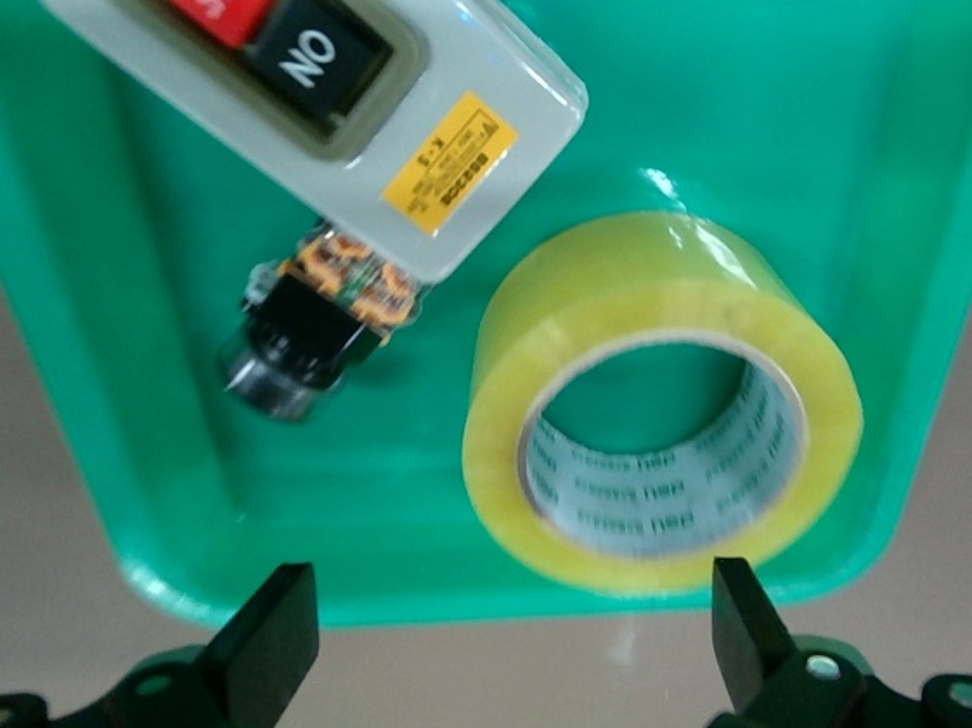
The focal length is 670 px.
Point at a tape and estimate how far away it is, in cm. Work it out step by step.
Location: (633, 520)
Edges: (518, 266), (763, 559)
Apparent size = √((763 - 518)² + (559 - 266)²) = 382 px
Actual size ≈ 11.8 cm
Depth = focal length · actual size / apparent size = 670 · 11.8 / 382 = 20.7 cm
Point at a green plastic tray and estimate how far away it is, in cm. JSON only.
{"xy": [810, 70], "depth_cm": 18.5}
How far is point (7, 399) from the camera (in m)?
0.218
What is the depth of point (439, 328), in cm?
21.7
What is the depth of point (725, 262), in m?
0.178
